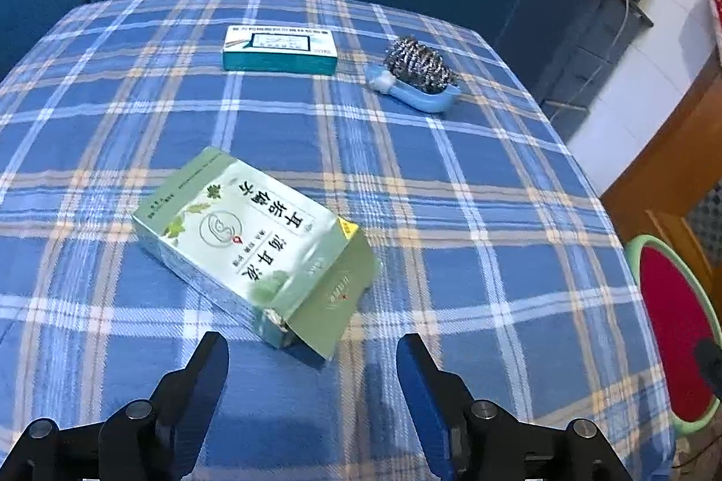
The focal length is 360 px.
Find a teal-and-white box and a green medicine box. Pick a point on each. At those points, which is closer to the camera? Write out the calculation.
Teal-and-white box: pixel (251, 48), depth ≈ 24.0 cm
Green medicine box: pixel (260, 249), depth ≈ 14.2 cm
Compare the depths: 14.2 < 24.0
Answer: green medicine box
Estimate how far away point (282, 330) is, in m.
0.130
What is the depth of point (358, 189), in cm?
20.2
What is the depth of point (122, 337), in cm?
13.8
